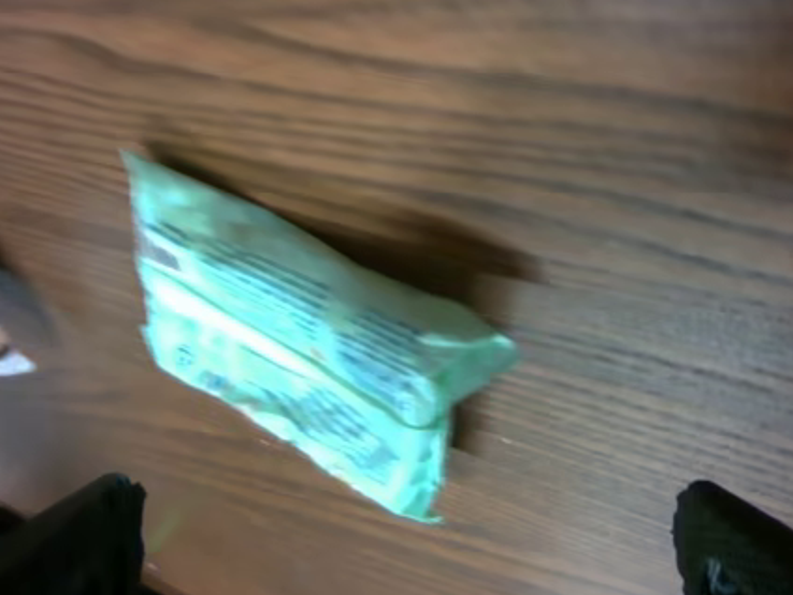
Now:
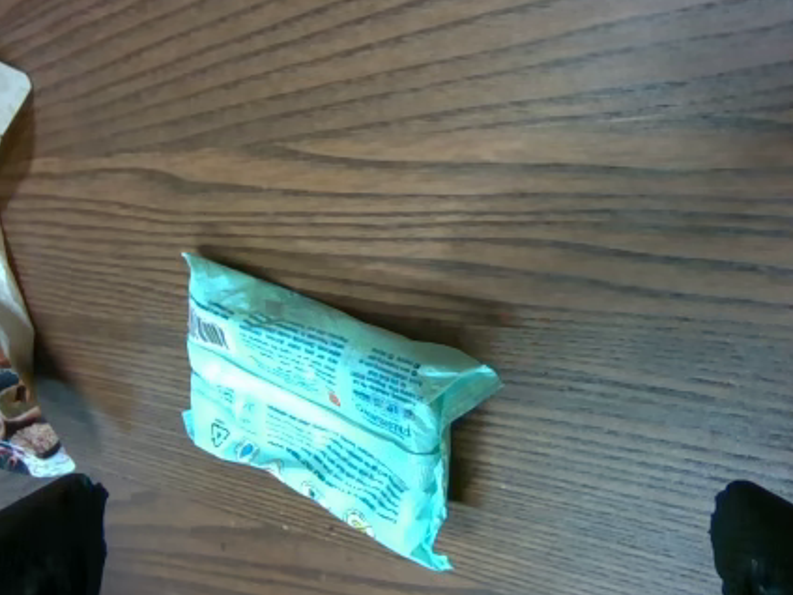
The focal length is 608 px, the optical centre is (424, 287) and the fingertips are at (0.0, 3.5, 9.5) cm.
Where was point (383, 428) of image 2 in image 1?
[374, 393]
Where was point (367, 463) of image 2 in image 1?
[355, 421]
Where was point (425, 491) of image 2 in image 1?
[420, 460]
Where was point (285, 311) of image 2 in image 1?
[255, 241]
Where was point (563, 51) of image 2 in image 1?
out of view
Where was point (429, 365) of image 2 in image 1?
[431, 333]
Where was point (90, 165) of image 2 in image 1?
out of view
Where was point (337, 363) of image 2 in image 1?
[319, 319]
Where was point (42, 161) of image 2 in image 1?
out of view
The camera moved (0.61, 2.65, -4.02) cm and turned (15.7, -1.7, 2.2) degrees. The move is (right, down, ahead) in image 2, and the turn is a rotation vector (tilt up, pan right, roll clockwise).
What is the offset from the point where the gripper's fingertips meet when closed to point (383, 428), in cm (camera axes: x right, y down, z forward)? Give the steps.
Same point in image 1: (374, 393)
Lens distortion: small
With the camera's turn undone = (374, 393) rotated by (-15.7, 1.7, -2.2) degrees = (396, 579)
Shift in y = 579 - 428 = 151 px
Pixels from centre = 579 - 287 = 292 px
Depth = (focal length · move down - pixels from centre · move ahead) / shift = (608 · 2.65 - 292 · (-4.02)) / 151 = (1611.2 - (-1173.84)) / 151 = 2785.04 / 151 = 18.4 cm
Right of the camera = (x - centre x) · depth / focal length = (383 - 424) · 18.4 / 608 = -1.2 cm
Down from the camera = (y - centre y) · depth / focal length = (428 - 287) · 18.4 / 608 = 4.3 cm
From the fingertips = (right, down, depth) - fingertips = (-1.2, 4.3, 18.4) - (0.0, 3.5, 9.5) = (-1.2, 0.8, 8.9) cm
Would the fingertips close on that exact spot? no
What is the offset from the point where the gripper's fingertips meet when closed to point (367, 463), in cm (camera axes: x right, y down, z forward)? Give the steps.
Same point in image 1: (355, 421)
Lens distortion: small
With the camera's turn undone = (355, 421) rotated by (-15.7, 1.7, -2.2) degrees = (376, 614)
Shift in y = 614 - 463 = 151 px
Pixels from centre = 614 - 287 = 327 px
Depth = (focal length · move down - pixels from centre · move ahead) / shift = (608 · 2.65 - 327 · (-4.02)) / 151 = (1611.2 - (-1314.54)) / 151 = 2925.74 / 151 = 19.4 cm
Right of the camera = (x - centre x) · depth / focal length = (367 - 424) · 19.4 / 608 = -1.8 cm
Down from the camera = (y - centre y) · depth / focal length = (463 - 287) · 19.4 / 608 = 5.6 cm
From the fingertips = (right, down, depth) - fingertips = (-1.8, 5.6, 19.4) - (0.0, 3.5, 9.5) = (-1.8, 2.1, 9.9) cm
Would the fingertips close on that exact spot? no
